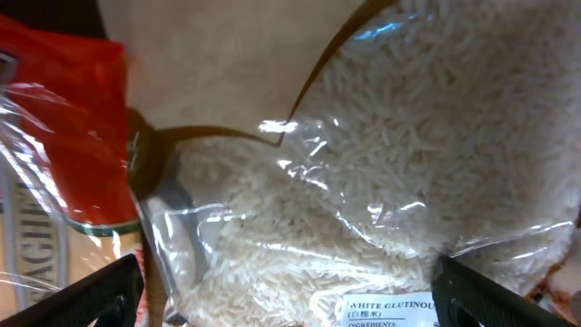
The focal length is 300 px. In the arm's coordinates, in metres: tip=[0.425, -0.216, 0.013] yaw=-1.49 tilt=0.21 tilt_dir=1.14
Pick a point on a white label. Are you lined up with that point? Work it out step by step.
White label: at (406, 310)
Spot straight below the gripper: (288, 268)
Offset right in the picture ≈ 0.040 m
Offset up in the picture ≈ -0.015 m
Picture right, in the arm's axes = (cos(yaw), sin(yaw)) = (cos(-1.49), sin(-1.49)) = (0.081, -0.997)
Picture up, in the arm's axes = (-sin(yaw), cos(yaw)) = (0.997, 0.081)
Move = offset right × picture right + offset up × picture up = 0.040 × (0.081, -0.997) + (-0.015) × (0.997, 0.081) = (-0.012, -0.041) m
Target = tip + move = (0.425, -0.216) + (-0.012, -0.041) = (0.413, -0.257) m
Length of the move = √((-0.012)² + (-0.041)²) = 0.043 m
Lined up (within 0.02 m)? 0.043 ≥ 0.02, so no
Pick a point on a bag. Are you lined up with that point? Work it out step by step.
Bag: at (69, 226)
Spot straight below the gripper: (288, 268)
Offset right in the picture ≈ -0.072 m
Offset up in the picture ≈ 0.012 m
Picture right, in the arm's axes = (cos(yaw), sin(yaw)) = (cos(-1.49), sin(-1.49)) = (0.081, -0.997)
Picture up, in the arm's axes = (-sin(yaw), cos(yaw)) = (0.997, 0.081)
Move = offset right × picture right + offset up × picture up = -0.072 × (0.081, -0.997) + 0.012 × (0.997, 0.081) = (0.006, 0.073) m
Target = tip + move = (0.425, -0.216) + (0.006, 0.073) = (0.431, -0.143) m
Length of the move = √(0.006² + 0.073²) = 0.073 m
Lined up (within 0.02 m)? 0.073 ≥ 0.02, so no
